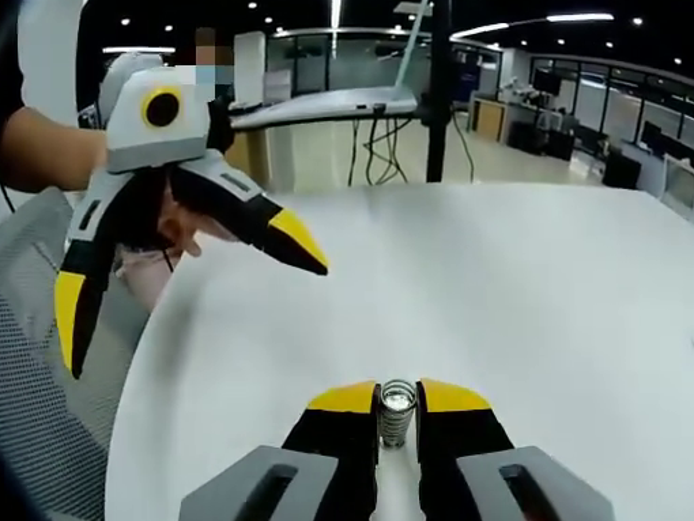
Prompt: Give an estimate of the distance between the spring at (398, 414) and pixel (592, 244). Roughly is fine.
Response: 396 millimetres

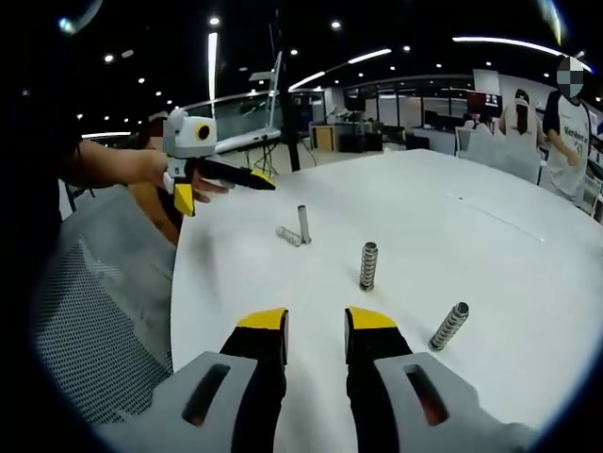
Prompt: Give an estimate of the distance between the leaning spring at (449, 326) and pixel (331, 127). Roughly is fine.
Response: 5367 millimetres

